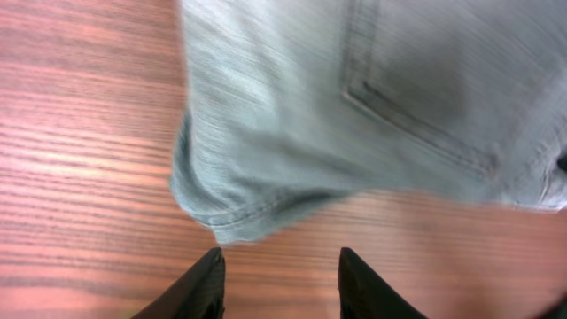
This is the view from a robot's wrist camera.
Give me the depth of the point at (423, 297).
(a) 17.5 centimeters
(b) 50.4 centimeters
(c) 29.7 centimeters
c
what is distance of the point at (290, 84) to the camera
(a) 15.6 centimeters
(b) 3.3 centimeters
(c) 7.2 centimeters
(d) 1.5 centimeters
a
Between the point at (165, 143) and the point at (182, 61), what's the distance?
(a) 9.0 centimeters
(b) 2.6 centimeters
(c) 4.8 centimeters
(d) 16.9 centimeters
c
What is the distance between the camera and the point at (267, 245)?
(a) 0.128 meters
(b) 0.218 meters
b
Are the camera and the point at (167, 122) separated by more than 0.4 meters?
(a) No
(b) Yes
a
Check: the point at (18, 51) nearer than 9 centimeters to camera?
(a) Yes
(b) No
b
